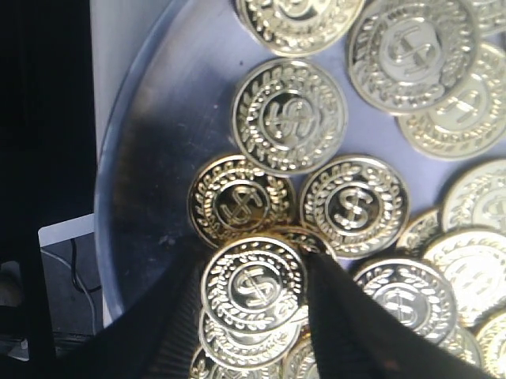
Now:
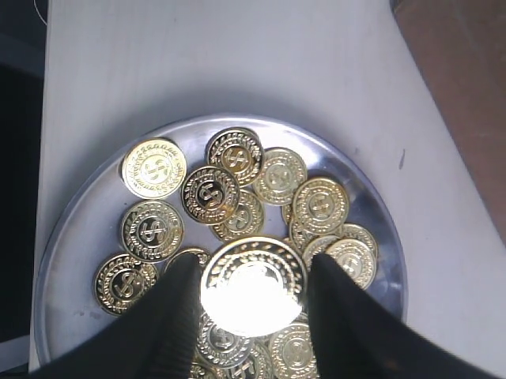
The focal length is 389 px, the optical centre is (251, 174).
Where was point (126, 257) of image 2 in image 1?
[241, 161]
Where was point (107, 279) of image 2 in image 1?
[209, 195]
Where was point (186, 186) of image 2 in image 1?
[362, 31]
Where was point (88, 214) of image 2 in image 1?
[175, 79]
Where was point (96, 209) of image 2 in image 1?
[190, 71]
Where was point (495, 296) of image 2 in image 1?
out of view
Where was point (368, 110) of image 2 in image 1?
out of view
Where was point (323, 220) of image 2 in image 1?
out of view
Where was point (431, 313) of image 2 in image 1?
out of view
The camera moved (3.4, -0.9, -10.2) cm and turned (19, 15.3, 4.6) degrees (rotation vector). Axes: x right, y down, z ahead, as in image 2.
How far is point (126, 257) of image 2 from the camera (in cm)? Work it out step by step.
Match in image 1: (241, 161)
Lens distortion: small
Without the rotation = (241, 161) rotated by (-19, -15.3, -4.6) degrees = (134, 302)
Shift in y = 302 - 257 = 45 px
Pixels from centre = 302 - 174 = 128 px
Depth = (focal length * move down - pixels from centre * move ahead) / shift = (389 * (-0.9) - 128 * (-10.2)) / 45 = (-350.1 - (-1305.6)) / 45 = 955.5 / 45 = 21.2 cm
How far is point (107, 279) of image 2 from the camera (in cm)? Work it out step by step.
Match in image 1: (209, 195)
Lens distortion: small
Without the rotation = (209, 195) rotated by (-19, -15.3, -4.6) degrees = (97, 348)
Shift in y = 348 - 279 = 69 px
Pixels from centre = 348 - 174 = 174 px
Depth = (focal length * move down - pixels from centre * move ahead) / shift = (389 * (-0.9) - 174 * (-10.2)) / 69 = (-350.1 - (-1774.8)) / 69 = 1424.7 / 69 = 20.6 cm
